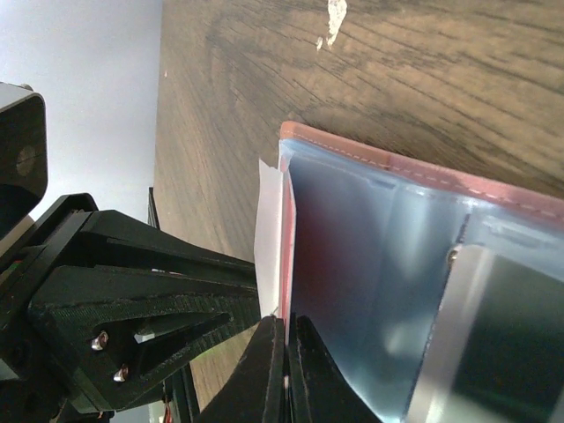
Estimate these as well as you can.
(1) Please report the distance between the lens and the surface at (157, 293).
[A] 2.4 inches
[B] 4.8 inches
[C] 9.8 inches
Solution: B
(2) Who's closer to the camera, the surface at (227, 196) or the surface at (308, 137)?
[A] the surface at (227, 196)
[B] the surface at (308, 137)
Solution: B
(3) So how far is the surface at (57, 332) from the surface at (157, 293)?
[A] 0.8 inches
[B] 1.3 inches
Solution: B
(4) Tell me which of the surface at (503, 266) and the surface at (318, 124) sits nearer to the lens.
[A] the surface at (318, 124)
[B] the surface at (503, 266)
Solution: B
(5) The surface at (57, 332) — depth?
[A] 11.9 inches
[B] 2.7 inches
[C] 7.3 inches
[D] 4.4 inches
Solution: D
(6) Checking: how far is the surface at (409, 73) from my camera right now?
[A] 5.0 inches
[B] 3.1 inches
Solution: B
